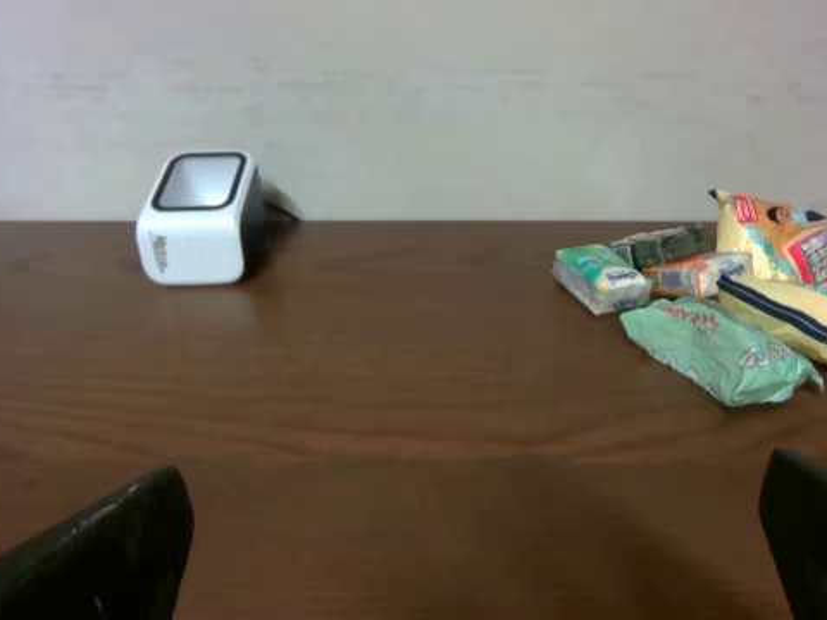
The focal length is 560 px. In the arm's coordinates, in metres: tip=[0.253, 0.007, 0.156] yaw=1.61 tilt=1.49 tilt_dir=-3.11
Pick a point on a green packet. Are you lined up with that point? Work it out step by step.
Green packet: pixel (715, 350)
Going straight down, the gripper lands: below the image
Offset right in the image: about 0.158 m
Offset up in the image: about 0.232 m
Image right, in the arm's axes = (cos(yaw), sin(yaw)) = (cos(1.61), sin(1.61)) = (-0.039, 0.999)
Image up, in the arm's axes = (-sin(yaw), cos(yaw)) = (-0.999, -0.039)
Move = offset right * image right + offset up * image up = 0.158 * (-0.039, 0.999) + 0.232 * (-0.999, -0.039) = (-0.238, 0.149) m
Target = tip + move = (0.253, 0.007) + (-0.238, 0.149) = (0.015, 0.156) m
Length of the move = sqrt((-0.238)^2 + 0.149^2) = 0.281 m
Lined up (within 0.02 m)? 0.281 >= 0.02, so no
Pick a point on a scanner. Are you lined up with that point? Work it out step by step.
Scanner: pixel (198, 219)
Going straight down, the gripper lands: below the image
Offset right in the image: about -0.225 m
Offset up in the image: about 0.378 m
Image right, in the arm's axes = (cos(yaw), sin(yaw)) = (cos(1.61), sin(1.61)) = (-0.039, 0.999)
Image up, in the arm's axes = (-sin(yaw), cos(yaw)) = (-0.999, -0.039)
Move = offset right * image right + offset up * image up = -0.225 * (-0.039, 0.999) + 0.378 * (-0.999, -0.039) = (-0.369, -0.240) m
Target = tip + move = (0.253, 0.007) + (-0.369, -0.240) = (-0.116, -0.233) m
Length of the move = sqrt((-0.369)^2 + (-0.240)^2) = 0.440 m
Lined up (within 0.02 m)? 0.440 >= 0.02, so no
